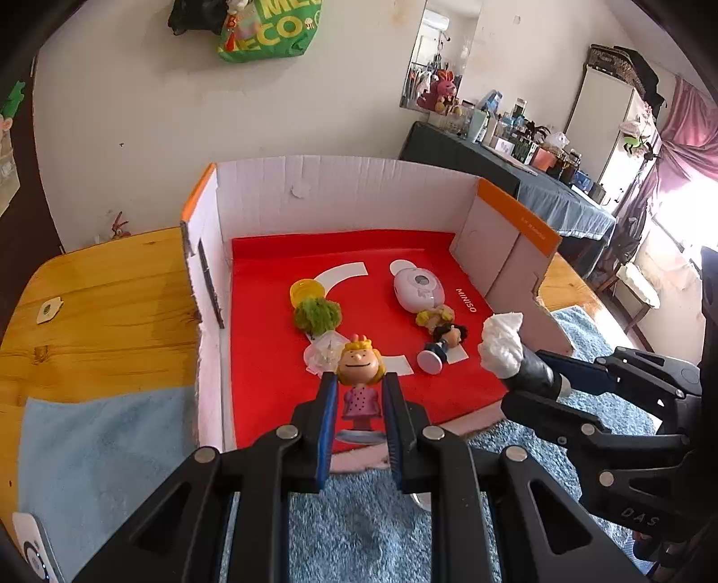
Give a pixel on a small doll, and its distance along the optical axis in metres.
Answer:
(360,381), 0.116 metres

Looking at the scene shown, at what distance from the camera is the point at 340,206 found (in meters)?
0.258

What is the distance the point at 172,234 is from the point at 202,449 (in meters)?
0.332

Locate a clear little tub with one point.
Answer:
(324, 350)

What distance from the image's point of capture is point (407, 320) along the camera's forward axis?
24.6cm

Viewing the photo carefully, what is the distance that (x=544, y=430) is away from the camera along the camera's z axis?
98mm

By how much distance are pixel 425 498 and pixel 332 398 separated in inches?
4.43

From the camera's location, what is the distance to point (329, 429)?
0.085 meters

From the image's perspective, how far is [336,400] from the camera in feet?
0.343

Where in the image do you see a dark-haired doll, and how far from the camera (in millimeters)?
(442, 345), 210 millimeters

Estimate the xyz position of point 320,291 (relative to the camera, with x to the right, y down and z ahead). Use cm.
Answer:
(-3.4, -1.6, 23.4)

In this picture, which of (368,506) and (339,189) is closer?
(368,506)

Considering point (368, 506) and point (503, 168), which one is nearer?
point (368, 506)

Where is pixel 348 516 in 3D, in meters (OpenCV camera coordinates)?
(-0.007, 0.125, 0.133)

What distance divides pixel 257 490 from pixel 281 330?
0.169 m

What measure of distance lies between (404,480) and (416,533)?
11.6 centimetres

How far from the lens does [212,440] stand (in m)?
0.122

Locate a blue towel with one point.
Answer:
(90, 449)

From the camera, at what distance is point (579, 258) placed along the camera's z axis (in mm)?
1291

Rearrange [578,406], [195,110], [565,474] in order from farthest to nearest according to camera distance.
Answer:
[195,110] > [578,406] > [565,474]

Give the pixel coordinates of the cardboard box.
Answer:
(341, 193)

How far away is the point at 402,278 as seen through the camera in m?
0.255

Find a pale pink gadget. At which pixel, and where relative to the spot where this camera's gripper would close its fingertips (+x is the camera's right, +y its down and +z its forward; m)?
[418,292], offset (0.052, -0.051, 0.112)
